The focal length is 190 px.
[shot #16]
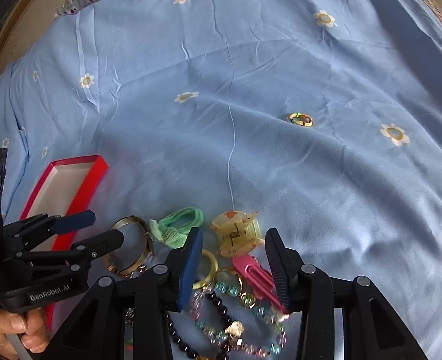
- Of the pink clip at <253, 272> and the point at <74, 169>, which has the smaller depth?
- The pink clip at <253, 272>.
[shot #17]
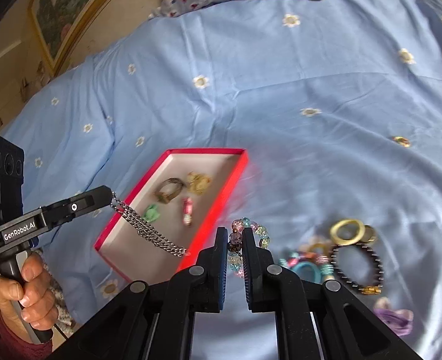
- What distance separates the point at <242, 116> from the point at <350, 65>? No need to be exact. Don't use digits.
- Three hundred eighteen millimetres.
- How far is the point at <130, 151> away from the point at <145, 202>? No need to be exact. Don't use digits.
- Three hundred sixty-seven millimetres.
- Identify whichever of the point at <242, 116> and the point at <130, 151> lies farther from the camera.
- The point at <130, 151>.
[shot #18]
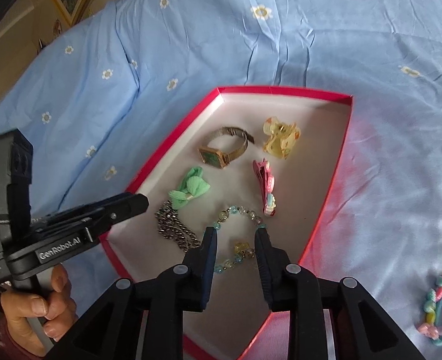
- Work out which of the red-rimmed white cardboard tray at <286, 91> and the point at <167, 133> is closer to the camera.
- The red-rimmed white cardboard tray at <286, 91>.
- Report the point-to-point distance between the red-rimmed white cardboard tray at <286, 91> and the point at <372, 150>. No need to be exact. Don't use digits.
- One hundred thirty-two millimetres.
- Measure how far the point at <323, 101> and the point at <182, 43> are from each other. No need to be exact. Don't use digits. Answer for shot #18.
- Four hundred fifty-nine millimetres.
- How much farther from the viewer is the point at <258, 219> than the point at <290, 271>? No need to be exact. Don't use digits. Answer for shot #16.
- Seventy-six millimetres.
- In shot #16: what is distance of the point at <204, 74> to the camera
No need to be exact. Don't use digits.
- Three hundred twenty-eight millimetres.
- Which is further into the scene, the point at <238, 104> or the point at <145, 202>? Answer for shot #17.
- The point at <238, 104>.
